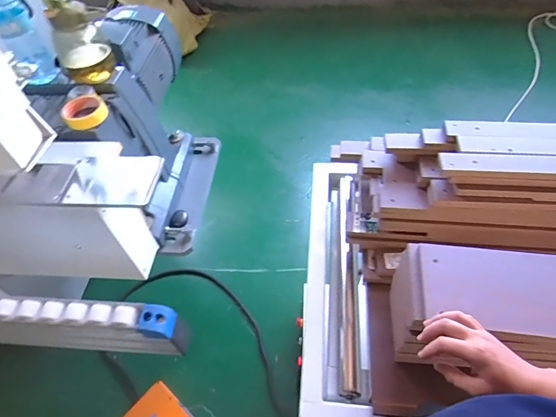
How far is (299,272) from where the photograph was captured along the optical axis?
5.489 ft

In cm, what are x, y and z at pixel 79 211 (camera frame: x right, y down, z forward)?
(-38.4, 0.5, 73.5)

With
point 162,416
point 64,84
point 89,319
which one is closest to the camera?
point 89,319

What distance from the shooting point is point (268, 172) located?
2136mm

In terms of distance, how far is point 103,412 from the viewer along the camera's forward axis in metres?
1.33

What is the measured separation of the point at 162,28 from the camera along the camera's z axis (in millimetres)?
1241

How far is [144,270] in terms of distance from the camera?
95.0 centimetres

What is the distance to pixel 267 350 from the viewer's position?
1.50 metres

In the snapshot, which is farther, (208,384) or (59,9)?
(208,384)

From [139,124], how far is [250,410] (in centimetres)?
105.6

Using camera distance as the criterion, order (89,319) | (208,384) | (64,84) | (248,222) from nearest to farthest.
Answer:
1. (89,319)
2. (64,84)
3. (208,384)
4. (248,222)

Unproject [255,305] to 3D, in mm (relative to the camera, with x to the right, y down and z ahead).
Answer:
(-95, 407, 1587)

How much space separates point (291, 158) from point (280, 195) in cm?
25.0

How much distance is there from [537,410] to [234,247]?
148.7 cm

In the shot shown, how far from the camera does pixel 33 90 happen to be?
95.6 centimetres

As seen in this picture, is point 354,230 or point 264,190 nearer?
point 354,230

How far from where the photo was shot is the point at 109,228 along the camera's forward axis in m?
0.80

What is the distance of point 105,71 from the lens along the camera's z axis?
3.203 feet

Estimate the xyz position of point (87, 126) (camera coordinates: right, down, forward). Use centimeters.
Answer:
(-42.5, -18.2, 84.7)

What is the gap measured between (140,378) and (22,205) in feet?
2.89

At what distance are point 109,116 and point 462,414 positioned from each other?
878mm

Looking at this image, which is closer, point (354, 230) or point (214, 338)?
point (354, 230)

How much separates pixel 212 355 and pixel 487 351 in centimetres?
117.3
